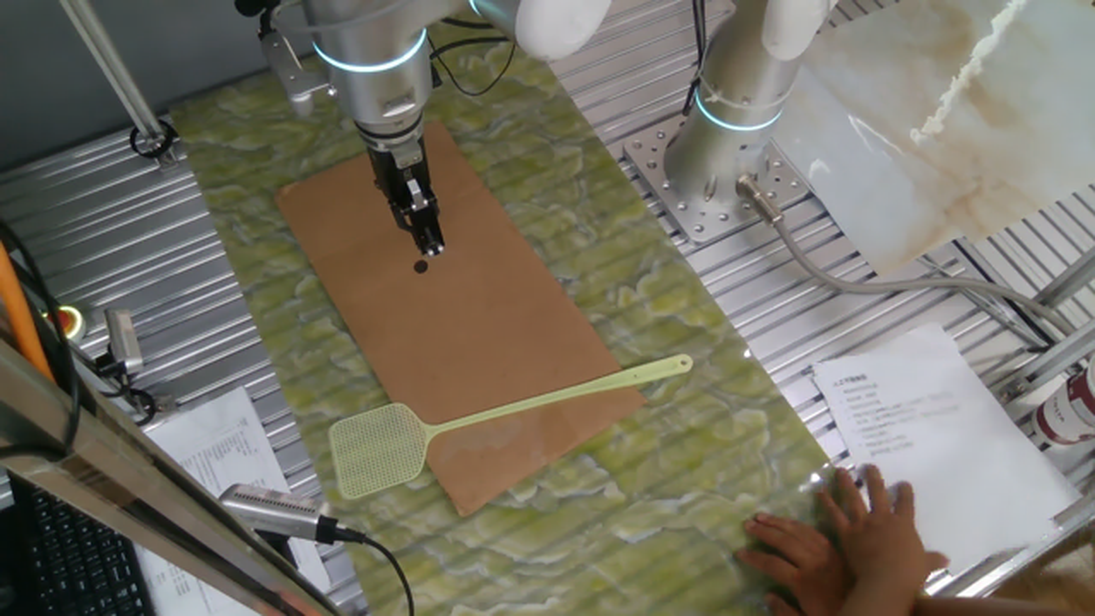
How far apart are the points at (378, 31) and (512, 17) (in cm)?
11.2
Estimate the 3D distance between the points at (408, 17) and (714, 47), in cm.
50.4
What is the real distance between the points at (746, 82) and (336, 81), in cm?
54.8
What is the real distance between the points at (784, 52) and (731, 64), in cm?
6.8
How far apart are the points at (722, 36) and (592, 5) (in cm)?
42.0
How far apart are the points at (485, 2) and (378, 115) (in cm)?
15.5
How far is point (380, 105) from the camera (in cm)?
72.2
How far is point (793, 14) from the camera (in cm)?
89.7
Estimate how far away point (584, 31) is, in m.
0.657
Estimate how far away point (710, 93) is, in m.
1.066
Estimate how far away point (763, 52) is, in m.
0.965
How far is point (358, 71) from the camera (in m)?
0.696
